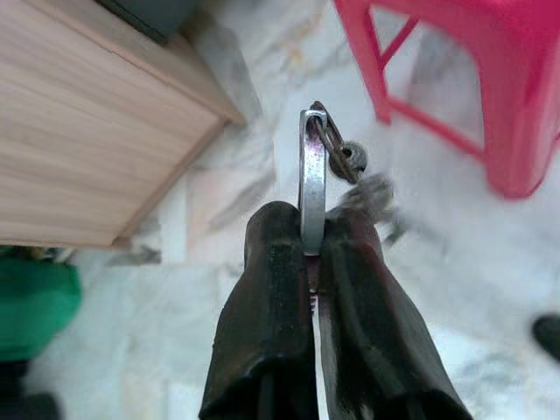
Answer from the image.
The spot at pixel x=437, y=269 vs the spot at pixel x=491, y=52, which is nearer the lens?
spot at pixel x=491, y=52
how far between the spot at pixel x=491, y=52 and the spot at pixel x=535, y=404
[centimetres] Leave out the unit.
57.0
How do the spot at pixel x=369, y=129 and the spot at pixel x=339, y=265 compare, which is closer to the camera?
spot at pixel x=339, y=265
